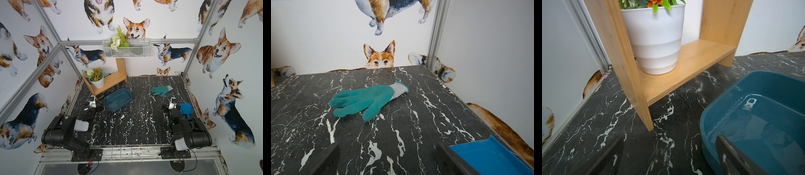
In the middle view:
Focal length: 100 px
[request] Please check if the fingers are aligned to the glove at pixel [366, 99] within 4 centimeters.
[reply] no
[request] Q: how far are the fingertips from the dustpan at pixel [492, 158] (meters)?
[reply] approx 0.215 meters
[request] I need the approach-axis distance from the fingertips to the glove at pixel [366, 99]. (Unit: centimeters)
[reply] Still 18.0 centimeters.
